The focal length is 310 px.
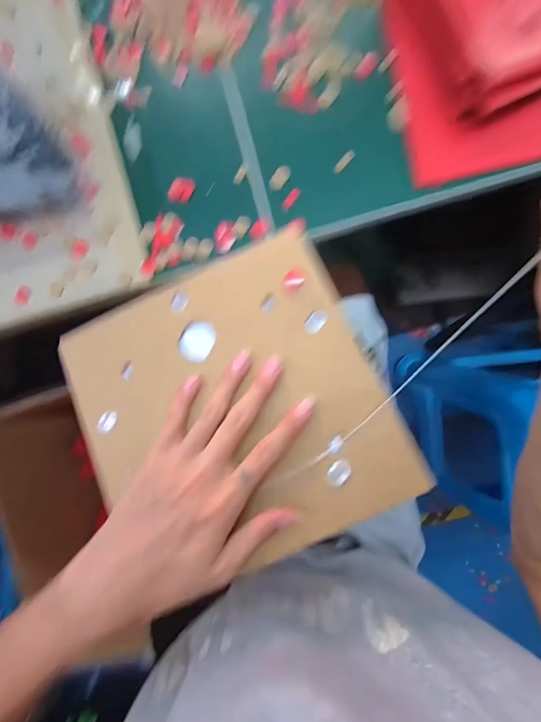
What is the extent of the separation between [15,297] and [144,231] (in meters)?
0.143

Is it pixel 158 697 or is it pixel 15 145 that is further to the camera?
pixel 15 145

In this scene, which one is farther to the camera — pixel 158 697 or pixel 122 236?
pixel 122 236

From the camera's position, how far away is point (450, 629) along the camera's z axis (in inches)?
9.24

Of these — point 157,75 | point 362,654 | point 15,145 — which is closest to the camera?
point 362,654

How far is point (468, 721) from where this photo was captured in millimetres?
171

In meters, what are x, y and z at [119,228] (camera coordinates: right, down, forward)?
(-0.144, -0.126, 0.298)

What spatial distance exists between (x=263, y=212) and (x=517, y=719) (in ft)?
1.242

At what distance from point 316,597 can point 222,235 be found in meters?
0.327

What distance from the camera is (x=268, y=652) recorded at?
0.654 feet

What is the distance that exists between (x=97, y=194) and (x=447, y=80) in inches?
12.74

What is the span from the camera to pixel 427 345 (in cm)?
100.2

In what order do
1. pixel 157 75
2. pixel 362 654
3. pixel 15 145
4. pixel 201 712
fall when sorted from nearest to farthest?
pixel 201 712
pixel 362 654
pixel 15 145
pixel 157 75

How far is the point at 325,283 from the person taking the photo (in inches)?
9.28

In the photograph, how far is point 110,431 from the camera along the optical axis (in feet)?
0.789

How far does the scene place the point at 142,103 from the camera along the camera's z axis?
0.295 meters

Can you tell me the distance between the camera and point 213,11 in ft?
0.939

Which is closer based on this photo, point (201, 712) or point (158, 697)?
point (201, 712)

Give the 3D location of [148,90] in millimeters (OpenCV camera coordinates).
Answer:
(-115, -254, 295)

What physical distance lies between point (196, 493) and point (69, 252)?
0.264 meters

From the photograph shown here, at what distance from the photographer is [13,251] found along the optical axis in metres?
0.305

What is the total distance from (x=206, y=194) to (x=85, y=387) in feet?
0.656

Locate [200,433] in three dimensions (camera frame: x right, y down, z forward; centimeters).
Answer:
(-4.8, 5.0, 21.5)
